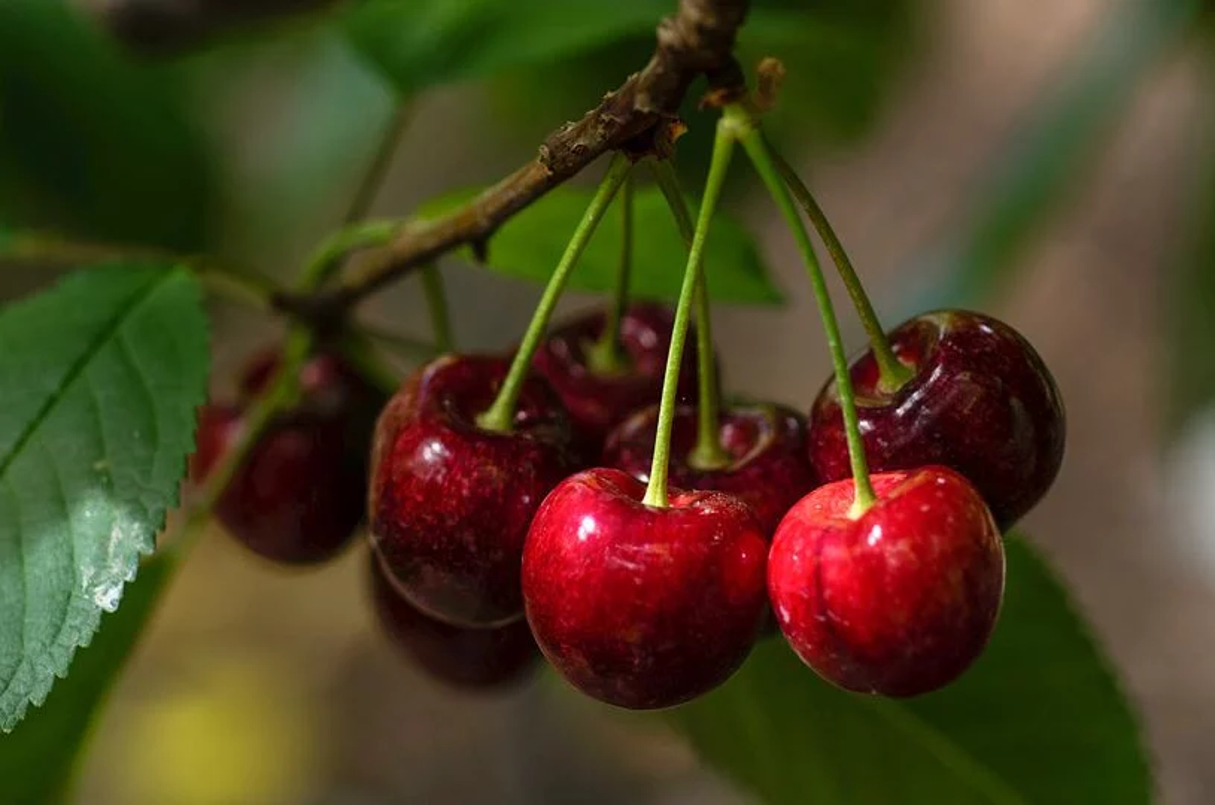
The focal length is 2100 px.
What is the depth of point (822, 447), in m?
0.19
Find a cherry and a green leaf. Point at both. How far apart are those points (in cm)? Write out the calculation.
Cherry: at (462, 486), depth ≈ 19.3 cm
Green leaf: at (603, 252), depth ≈ 24.0 cm
Gap in the image plane ≈ 2.8 cm
Depth gap = 24.0 - 19.3 = 4.7 cm
Total distance = sqrt(gap in the image plane^2 + depth gap^2) = sqrt(2.8^2 + 4.7^2) = 5.5 cm
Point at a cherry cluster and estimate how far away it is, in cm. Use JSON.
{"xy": [665, 497], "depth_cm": 18.0}
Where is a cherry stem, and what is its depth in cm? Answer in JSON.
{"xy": [816, 285], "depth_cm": 18.5}
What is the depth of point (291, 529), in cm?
23.9
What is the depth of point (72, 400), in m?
0.22
